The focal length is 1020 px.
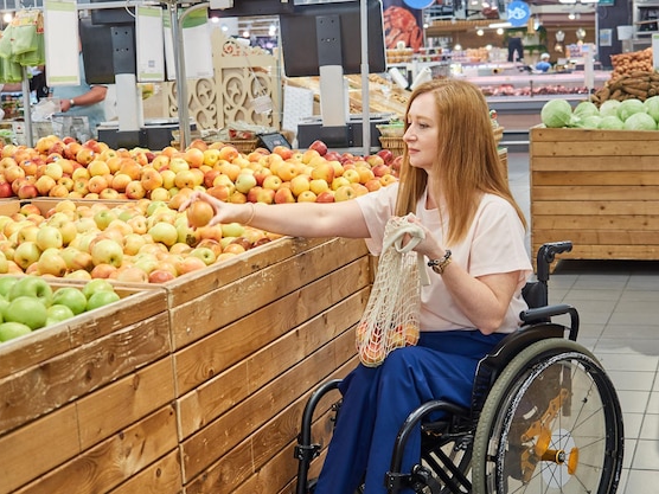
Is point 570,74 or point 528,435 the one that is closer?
point 528,435

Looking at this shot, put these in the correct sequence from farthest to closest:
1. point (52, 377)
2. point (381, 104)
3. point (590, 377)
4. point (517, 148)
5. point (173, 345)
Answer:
point (517, 148)
point (381, 104)
point (590, 377)
point (173, 345)
point (52, 377)

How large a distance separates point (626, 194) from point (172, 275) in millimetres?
4644

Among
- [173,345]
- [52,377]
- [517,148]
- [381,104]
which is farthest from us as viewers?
[517,148]

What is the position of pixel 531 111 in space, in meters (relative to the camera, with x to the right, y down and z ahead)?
(2.80, -1.87, 14.22)

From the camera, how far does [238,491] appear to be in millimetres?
2896

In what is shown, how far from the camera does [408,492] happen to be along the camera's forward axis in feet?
8.35

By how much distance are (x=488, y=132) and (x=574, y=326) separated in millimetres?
664

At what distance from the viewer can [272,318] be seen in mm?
3043

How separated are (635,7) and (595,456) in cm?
1432

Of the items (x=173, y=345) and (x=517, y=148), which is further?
(x=517, y=148)

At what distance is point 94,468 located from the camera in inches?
87.2

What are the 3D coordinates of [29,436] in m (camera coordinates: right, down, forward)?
(-0.59, 0.37, 2.01)

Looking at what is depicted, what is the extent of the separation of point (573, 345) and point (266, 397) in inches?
35.4

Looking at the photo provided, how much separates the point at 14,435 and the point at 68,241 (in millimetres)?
1234

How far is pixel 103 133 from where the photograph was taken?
20.5ft

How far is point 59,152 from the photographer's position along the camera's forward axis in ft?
14.7

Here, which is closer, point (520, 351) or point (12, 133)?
point (520, 351)

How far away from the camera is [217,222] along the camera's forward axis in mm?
2977

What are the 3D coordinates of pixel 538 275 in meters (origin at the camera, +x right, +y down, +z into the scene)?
(0.64, 0.09, 3.15)

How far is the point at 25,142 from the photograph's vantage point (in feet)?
20.9

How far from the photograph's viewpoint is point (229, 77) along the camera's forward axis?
8320 mm

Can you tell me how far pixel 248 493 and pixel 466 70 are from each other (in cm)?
1456
